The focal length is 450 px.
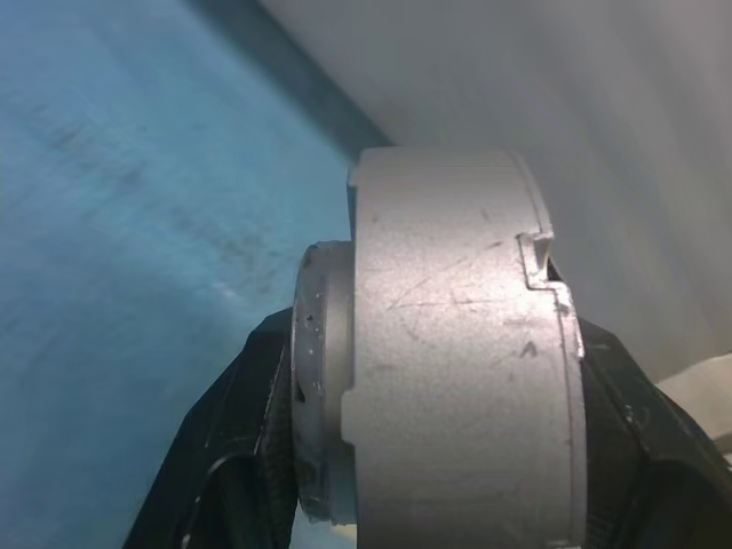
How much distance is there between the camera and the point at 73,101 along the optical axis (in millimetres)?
186

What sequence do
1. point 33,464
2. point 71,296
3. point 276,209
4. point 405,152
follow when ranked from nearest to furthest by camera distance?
point 405,152 < point 33,464 < point 71,296 < point 276,209

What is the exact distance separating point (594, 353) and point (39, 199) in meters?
0.169

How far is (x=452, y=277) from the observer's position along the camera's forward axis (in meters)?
0.066

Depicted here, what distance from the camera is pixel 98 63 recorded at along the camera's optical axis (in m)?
0.214

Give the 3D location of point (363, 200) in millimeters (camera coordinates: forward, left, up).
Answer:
(74, 1, 13)

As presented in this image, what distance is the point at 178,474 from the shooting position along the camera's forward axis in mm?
60

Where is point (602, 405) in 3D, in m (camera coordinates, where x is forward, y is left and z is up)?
(0.065, -0.034, -0.018)

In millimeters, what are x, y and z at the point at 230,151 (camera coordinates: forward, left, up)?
(264, 82, 77)

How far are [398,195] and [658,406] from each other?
0.164 ft

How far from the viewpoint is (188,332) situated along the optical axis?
163mm

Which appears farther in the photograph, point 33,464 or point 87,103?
point 87,103

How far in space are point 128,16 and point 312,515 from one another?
307mm

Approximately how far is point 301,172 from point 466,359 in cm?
28.7

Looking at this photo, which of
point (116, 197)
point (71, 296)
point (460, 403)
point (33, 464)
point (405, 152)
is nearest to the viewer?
point (460, 403)

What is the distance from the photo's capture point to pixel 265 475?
0.063 meters

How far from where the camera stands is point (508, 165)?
8.0 cm

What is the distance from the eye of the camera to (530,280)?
6.6 centimetres

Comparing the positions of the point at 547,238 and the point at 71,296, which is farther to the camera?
the point at 71,296

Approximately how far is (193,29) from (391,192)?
334 mm

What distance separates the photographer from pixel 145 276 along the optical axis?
0.163 m

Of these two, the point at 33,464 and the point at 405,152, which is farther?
the point at 33,464
